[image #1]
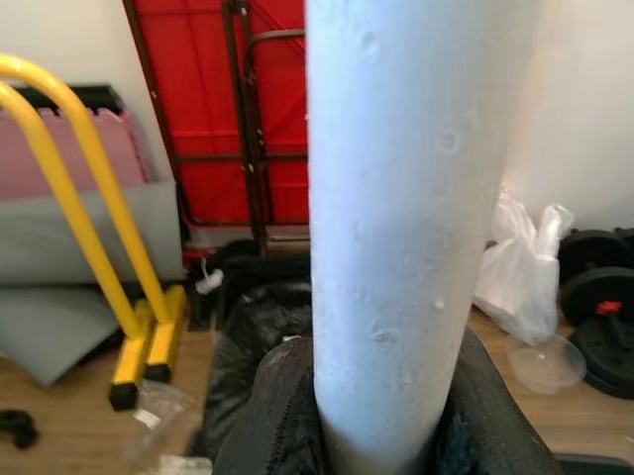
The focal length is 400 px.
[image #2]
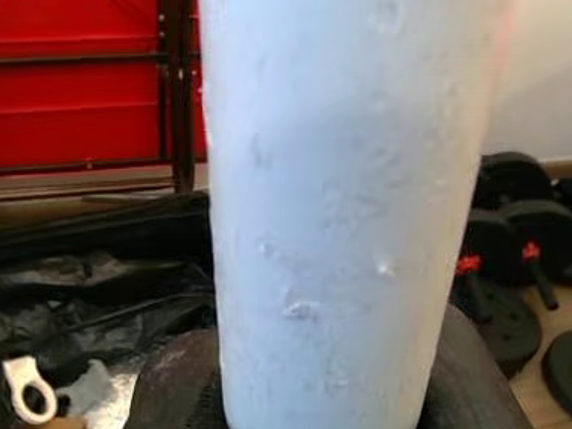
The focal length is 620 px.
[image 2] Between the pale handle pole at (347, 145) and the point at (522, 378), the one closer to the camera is the pale handle pole at (347, 145).
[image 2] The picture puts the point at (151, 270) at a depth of 32.9 inches.
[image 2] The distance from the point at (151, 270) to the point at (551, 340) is 29.2 inches.
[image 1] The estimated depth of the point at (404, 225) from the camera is 2.5 inches.
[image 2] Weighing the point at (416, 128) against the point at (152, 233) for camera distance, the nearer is the point at (416, 128).
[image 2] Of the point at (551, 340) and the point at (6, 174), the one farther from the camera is the point at (551, 340).
